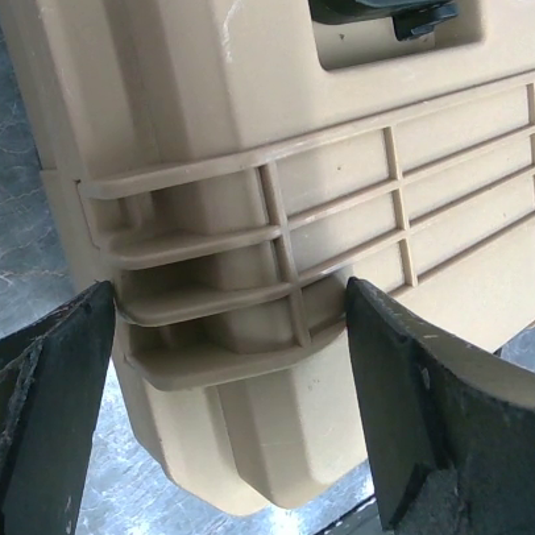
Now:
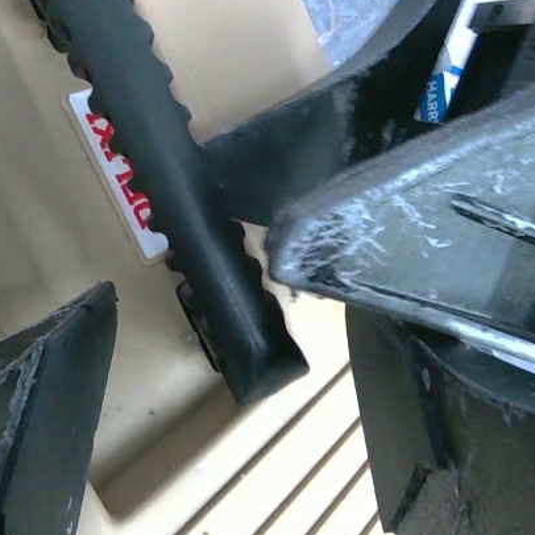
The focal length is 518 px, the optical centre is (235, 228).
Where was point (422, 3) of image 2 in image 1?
out of view
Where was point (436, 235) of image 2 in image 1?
out of view
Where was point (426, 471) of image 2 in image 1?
on the gripper
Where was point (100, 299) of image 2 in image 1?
on the gripper
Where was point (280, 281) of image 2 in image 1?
moved
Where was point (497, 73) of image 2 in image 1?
out of view
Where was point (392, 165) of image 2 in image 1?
out of view
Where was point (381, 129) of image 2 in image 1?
out of view
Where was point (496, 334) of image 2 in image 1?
out of view
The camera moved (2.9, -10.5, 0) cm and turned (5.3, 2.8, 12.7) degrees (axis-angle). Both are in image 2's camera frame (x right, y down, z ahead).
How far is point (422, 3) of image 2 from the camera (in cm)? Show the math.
Match in image 1: out of view, so can't triangulate
Estimated depth: about 16.8 cm
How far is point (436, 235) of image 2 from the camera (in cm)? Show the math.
Match in image 1: out of view, so can't triangulate
Estimated depth: about 9.5 cm
